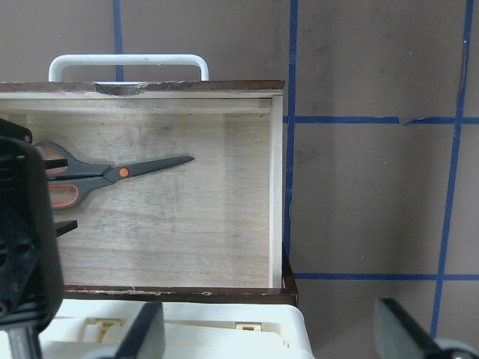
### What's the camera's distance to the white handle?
Approximately 36.2cm.

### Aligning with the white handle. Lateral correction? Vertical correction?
20.0cm left, 16.3cm up.

